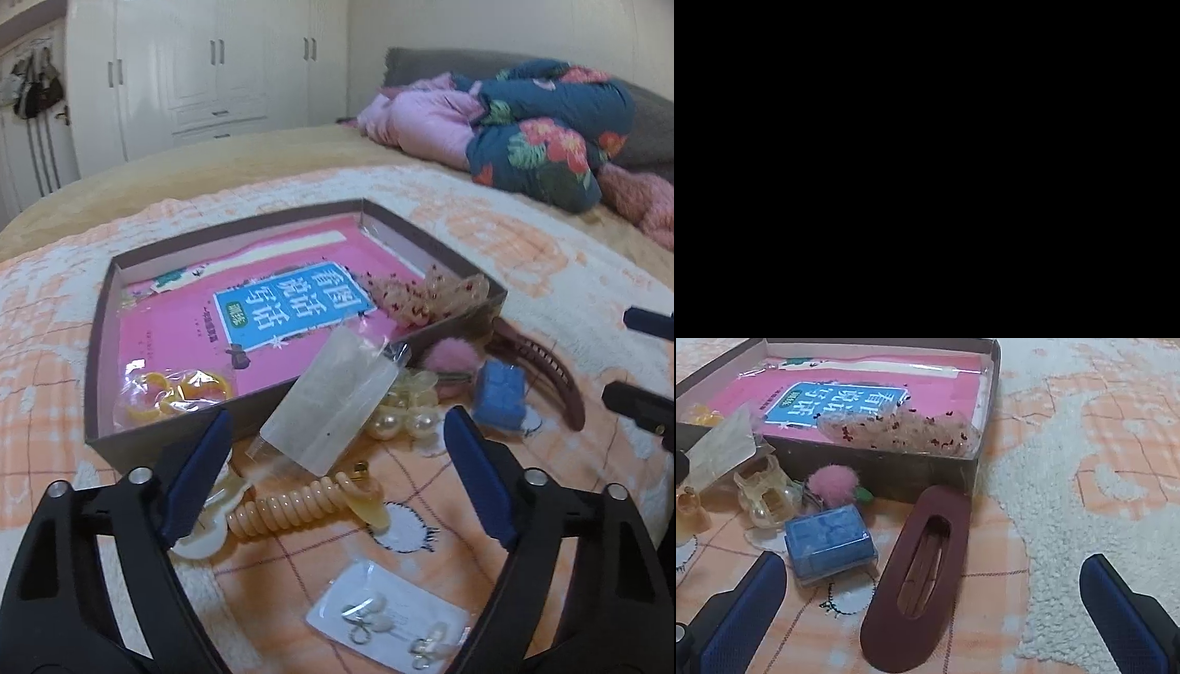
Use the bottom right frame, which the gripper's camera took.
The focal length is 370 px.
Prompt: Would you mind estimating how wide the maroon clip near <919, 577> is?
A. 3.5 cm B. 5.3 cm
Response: A

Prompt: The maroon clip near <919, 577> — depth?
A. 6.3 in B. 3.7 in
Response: A

